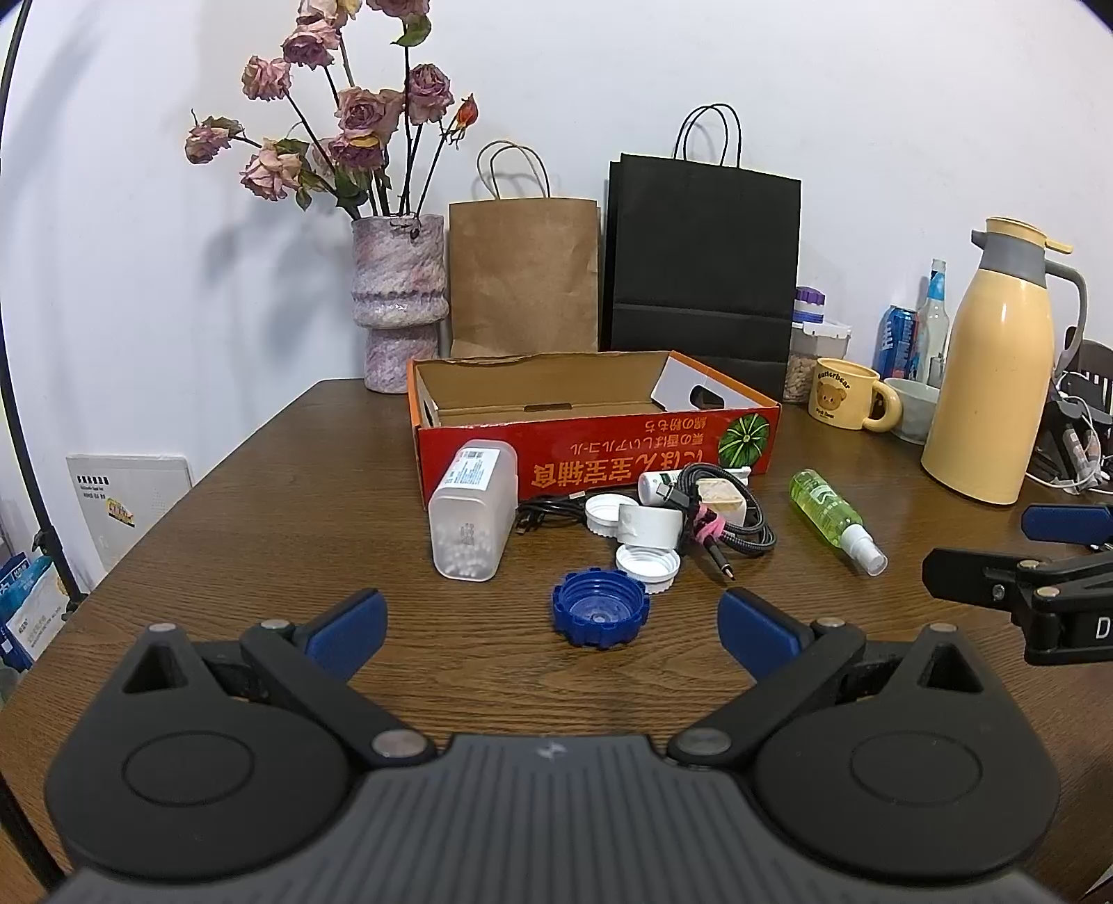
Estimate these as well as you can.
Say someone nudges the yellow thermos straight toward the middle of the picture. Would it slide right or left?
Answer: left
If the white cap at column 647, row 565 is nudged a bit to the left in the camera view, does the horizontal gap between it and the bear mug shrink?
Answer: no
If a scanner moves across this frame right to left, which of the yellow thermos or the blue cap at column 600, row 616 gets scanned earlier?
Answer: the yellow thermos
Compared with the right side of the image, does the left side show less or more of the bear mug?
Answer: less
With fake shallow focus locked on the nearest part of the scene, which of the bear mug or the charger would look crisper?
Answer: the charger
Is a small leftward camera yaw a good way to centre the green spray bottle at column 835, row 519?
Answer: no
